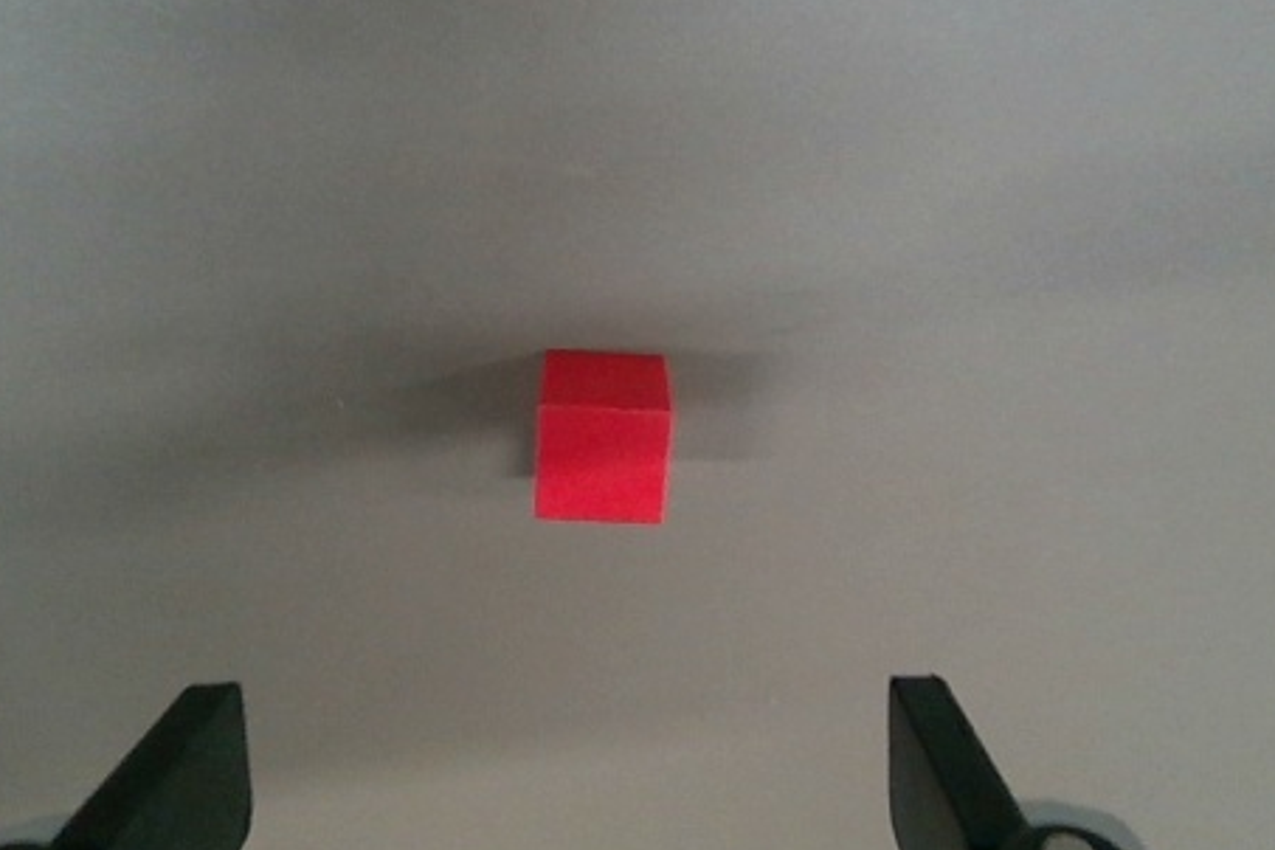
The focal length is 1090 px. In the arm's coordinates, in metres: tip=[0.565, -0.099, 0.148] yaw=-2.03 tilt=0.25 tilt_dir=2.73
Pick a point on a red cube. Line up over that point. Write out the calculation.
Red cube: at (609, 403)
Spot straight below the gripper: (590, 320)
Offset right in the picture ≈ 0.005 m
Offset up in the picture ≈ -0.011 m
Picture right, in the arm's axes = (cos(yaw), sin(yaw)) = (cos(-2.03), sin(-2.03)) = (-0.443, -0.896)
Picture up, in the arm's axes = (-sin(yaw), cos(yaw)) = (0.896, -0.443)
Move = offset right × picture right + offset up × picture up = 0.005 × (-0.443, -0.896) + (-0.011) × (0.896, -0.443) = (-0.012, 0.000) m
Target = tip + move = (0.565, -0.099) + (-0.012, 0.000) = (0.553, -0.099) m
Distance to move = √((-0.012)² + 0.000²) = 0.012 m
Lined up before the move (within 0.02 m)? 0.012 < 0.02, so yes
